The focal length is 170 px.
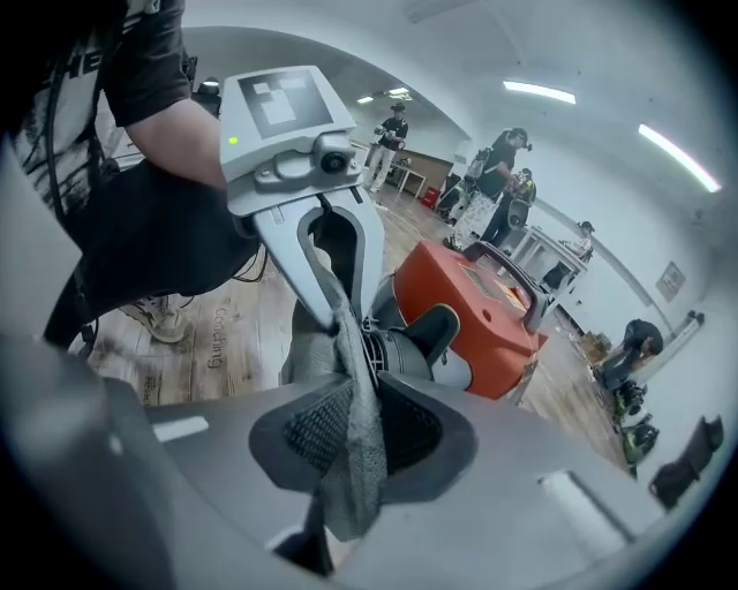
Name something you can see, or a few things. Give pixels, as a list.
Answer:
- inlet (398,352)

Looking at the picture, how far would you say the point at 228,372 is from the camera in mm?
344

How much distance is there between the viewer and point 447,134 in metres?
3.510

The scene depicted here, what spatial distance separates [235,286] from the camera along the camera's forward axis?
1.744ft

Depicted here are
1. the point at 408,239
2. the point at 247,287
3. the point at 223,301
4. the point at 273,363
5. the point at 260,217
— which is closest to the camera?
the point at 260,217

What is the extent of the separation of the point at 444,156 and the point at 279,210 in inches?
219.09

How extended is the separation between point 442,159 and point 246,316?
18.323 ft

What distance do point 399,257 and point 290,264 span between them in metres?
1.115

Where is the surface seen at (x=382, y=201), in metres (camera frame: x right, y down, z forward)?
(0.205, -1.380, 2.529)

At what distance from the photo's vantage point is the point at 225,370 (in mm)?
344

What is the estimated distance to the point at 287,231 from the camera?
0.105 m

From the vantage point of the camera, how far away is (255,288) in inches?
22.11

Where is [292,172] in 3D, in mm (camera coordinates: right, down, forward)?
(-49, -75, 94)

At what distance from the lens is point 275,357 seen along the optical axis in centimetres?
42.4

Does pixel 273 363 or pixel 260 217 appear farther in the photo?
pixel 273 363

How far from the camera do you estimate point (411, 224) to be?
6.665 feet

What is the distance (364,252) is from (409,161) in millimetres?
6396

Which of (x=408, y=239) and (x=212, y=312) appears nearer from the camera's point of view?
(x=212, y=312)
